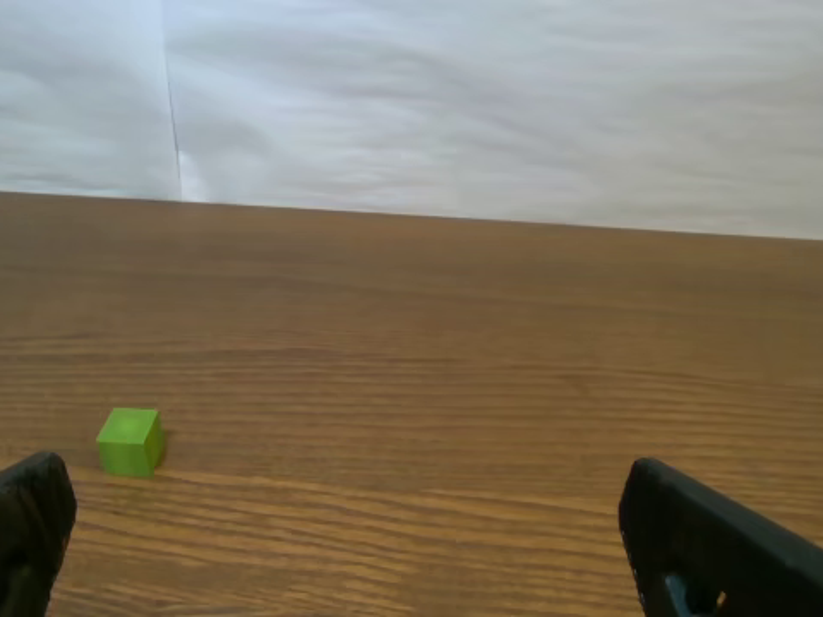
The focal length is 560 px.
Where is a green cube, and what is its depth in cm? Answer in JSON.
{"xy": [131, 436], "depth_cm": 30.5}
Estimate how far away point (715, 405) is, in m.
0.38
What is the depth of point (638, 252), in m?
0.59
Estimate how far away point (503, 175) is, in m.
0.62
